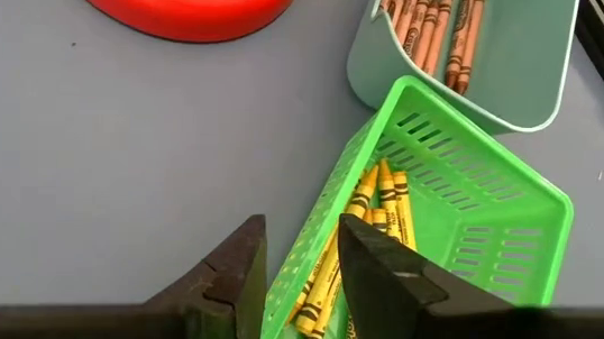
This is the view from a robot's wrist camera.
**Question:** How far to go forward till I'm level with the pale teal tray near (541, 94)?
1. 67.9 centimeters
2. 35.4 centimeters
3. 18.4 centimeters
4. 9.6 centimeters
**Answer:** 4. 9.6 centimeters

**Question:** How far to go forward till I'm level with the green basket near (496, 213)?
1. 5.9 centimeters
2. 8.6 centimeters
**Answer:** 2. 8.6 centimeters

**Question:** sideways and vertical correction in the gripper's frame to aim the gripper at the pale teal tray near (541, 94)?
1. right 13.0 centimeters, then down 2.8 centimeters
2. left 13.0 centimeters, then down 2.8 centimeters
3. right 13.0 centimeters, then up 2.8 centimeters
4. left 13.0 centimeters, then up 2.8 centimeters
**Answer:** 3. right 13.0 centimeters, then up 2.8 centimeters

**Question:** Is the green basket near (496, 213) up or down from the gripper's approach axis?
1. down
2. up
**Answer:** 1. down

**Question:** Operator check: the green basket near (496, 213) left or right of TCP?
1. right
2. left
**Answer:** 1. right

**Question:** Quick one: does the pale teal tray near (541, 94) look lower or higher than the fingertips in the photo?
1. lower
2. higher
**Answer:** 2. higher

